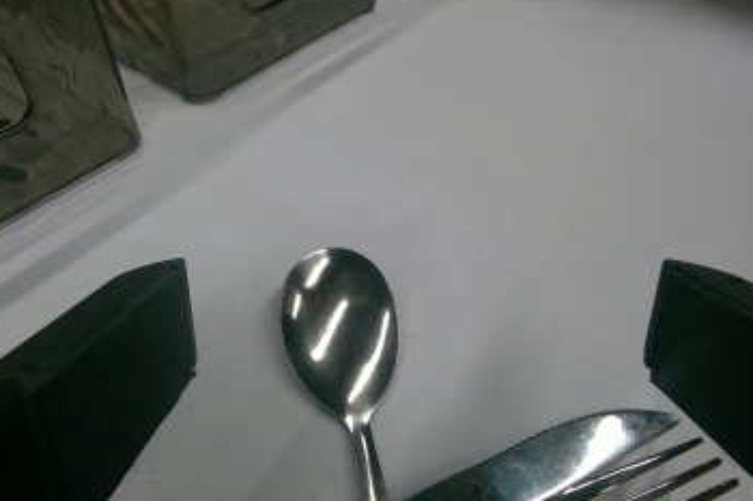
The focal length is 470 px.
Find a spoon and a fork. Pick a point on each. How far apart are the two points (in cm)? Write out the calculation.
Spoon: pixel (341, 323), depth ≈ 14.0 cm
Fork: pixel (633, 469), depth ≈ 12.7 cm
Offset in the image plane ≈ 9.0 cm
Depth offset = 14.0 − 12.7 = 1.3 cm
Straight-line distance = √(offset in the image plane² + depth offset²) = √(9.0² + 1.3²) = 9.1 cm
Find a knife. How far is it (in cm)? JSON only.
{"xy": [549, 463], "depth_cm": 12.5}
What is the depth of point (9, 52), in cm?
13.8
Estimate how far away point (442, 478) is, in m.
0.123
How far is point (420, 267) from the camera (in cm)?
16.9
